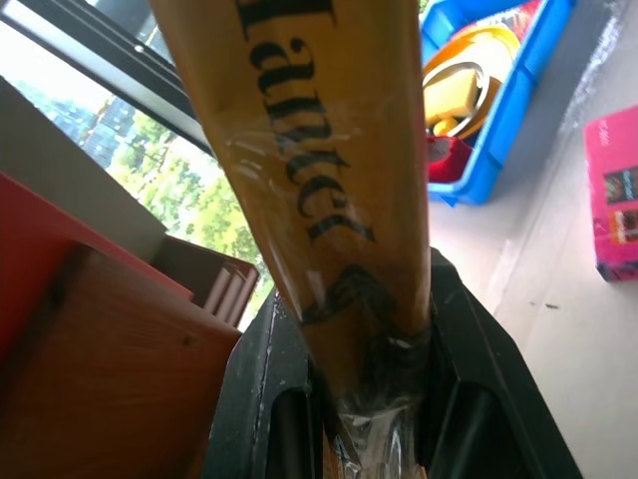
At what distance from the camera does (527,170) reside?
1.461 ft

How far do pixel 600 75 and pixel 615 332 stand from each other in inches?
11.40

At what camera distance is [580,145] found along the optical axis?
40.8 cm

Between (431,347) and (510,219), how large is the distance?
1.377 ft

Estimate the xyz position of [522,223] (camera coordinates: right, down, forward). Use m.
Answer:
(0.218, -0.019, 0.421)

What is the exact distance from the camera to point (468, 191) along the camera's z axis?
0.451 meters

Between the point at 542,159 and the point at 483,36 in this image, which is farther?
the point at 483,36

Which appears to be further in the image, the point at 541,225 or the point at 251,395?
the point at 541,225

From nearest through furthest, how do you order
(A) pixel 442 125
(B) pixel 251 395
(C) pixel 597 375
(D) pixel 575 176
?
(B) pixel 251 395 < (C) pixel 597 375 < (D) pixel 575 176 < (A) pixel 442 125

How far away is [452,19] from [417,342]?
72.7cm

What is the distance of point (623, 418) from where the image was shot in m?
0.287

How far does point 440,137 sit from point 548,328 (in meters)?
0.264

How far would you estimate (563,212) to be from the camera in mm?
391

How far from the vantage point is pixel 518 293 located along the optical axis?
1.275 ft

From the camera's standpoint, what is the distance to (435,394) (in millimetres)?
63

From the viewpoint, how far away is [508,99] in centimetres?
46.0

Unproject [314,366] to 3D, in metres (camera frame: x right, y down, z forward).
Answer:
(-0.001, 0.020, 0.062)

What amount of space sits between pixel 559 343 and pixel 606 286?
62 mm

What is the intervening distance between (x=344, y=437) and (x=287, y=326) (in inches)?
0.81

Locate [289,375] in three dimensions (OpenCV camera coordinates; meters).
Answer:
(-0.005, 0.021, 0.060)

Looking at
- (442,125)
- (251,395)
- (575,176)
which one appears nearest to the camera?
(251,395)

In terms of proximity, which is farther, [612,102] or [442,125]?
[442,125]

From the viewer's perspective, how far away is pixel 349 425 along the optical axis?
0.064 meters
